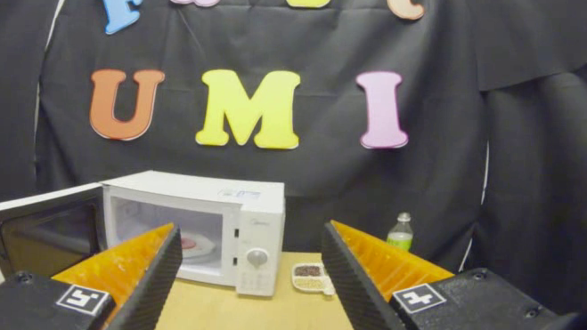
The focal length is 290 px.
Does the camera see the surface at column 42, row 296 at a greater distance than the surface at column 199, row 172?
no
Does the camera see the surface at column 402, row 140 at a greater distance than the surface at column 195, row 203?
yes
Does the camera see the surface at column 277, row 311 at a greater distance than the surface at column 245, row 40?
no
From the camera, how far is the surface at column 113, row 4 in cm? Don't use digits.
seventy-six centimetres
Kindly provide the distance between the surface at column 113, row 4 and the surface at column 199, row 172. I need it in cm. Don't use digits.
eighty-three centimetres
